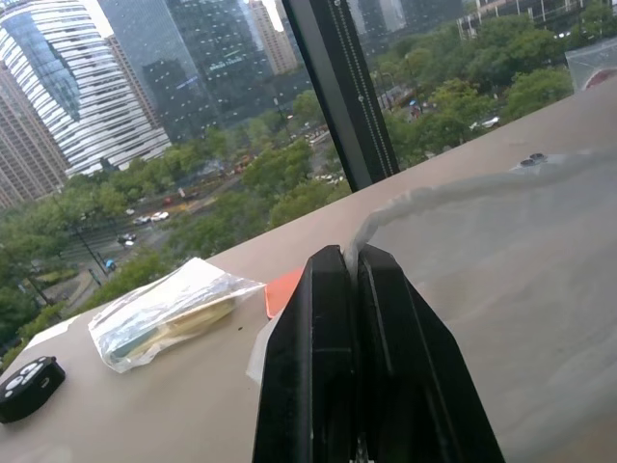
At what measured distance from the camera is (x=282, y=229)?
0.657 m

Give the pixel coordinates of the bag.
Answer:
[500,241]

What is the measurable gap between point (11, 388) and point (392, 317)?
0.520 metres

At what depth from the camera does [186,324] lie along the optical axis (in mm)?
414

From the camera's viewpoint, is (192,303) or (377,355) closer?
(377,355)

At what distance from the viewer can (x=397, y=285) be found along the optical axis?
73 millimetres

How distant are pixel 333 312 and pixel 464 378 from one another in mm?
24

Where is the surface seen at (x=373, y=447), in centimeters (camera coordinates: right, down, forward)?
(1.0, 3.6, 6.4)

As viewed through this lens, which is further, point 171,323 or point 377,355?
point 171,323

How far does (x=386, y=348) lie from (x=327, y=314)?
1.2 centimetres

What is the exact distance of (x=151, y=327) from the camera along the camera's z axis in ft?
1.365

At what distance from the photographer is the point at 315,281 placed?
0.078 metres

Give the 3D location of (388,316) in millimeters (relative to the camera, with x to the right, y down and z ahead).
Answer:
(14, 15, 68)

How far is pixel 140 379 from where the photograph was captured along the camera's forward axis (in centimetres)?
38.3

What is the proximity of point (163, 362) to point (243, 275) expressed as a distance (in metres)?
0.160

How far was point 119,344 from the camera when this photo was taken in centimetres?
41.3

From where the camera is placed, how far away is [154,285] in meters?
0.544

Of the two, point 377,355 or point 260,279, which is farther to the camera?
point 260,279
